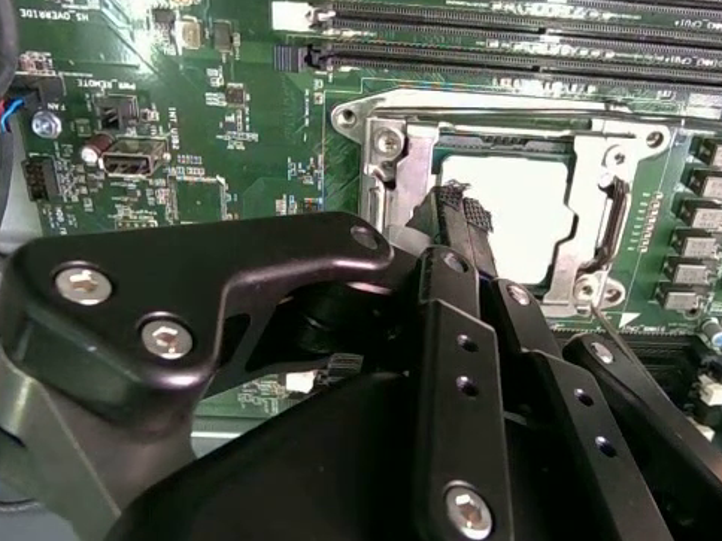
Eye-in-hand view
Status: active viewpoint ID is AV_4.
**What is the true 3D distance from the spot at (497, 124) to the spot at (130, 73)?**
10.6 centimetres

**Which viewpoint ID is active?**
The active viewpoint ID is AV_4.

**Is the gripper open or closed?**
The black fingers look partly closed, with their tips bunched close together.

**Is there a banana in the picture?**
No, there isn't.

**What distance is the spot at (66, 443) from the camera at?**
7.2 centimetres

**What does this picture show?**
A black robotic hand with several fingers reaches over a green circuit board, near a metal-framed socket with a pale square in the middle.

